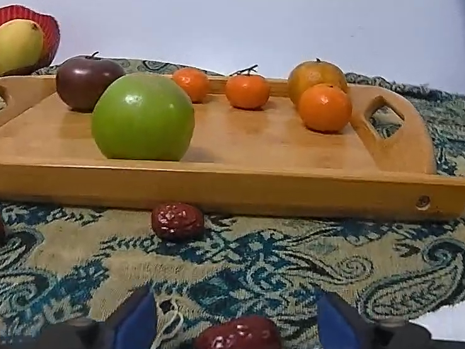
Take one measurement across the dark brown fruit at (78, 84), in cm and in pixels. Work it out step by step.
Actual span ≈ 5.1 cm
Edge pixels: (63, 102), (101, 58)
Span in pixels = √((101 - 63)² + (102 - 58)²) = 58 px
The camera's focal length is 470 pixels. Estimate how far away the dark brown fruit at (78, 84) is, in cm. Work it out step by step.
Depth = focal length · actual span / span in pixels = 470 · 5.1 / 58 = 41.3 cm
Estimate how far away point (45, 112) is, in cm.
39.9
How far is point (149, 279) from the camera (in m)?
0.20
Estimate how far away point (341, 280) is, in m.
0.21
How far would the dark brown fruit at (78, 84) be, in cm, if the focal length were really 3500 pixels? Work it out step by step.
Depth = focal length · actual span / span in pixels = 3500 · 5.1 / 58 = 307.8 cm
